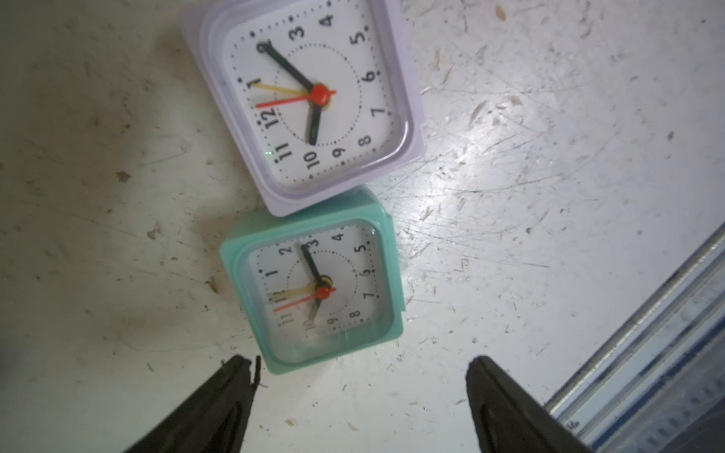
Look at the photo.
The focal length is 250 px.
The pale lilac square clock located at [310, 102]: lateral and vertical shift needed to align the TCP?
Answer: left 1.6 centimeters; up 8.5 centimeters
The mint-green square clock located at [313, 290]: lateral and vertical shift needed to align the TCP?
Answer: left 1.9 centimeters; up 2.2 centimeters
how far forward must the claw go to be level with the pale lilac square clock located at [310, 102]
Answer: around 2.7 centimeters
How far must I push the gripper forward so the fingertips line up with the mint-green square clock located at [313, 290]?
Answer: around 1.6 centimeters
